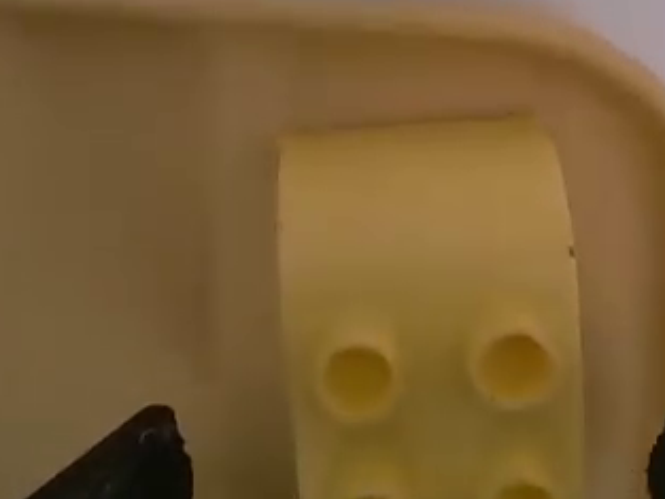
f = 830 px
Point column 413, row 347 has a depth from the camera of 4 inches.
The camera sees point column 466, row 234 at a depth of 4 inches.
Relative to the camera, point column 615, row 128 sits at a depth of 4 inches.
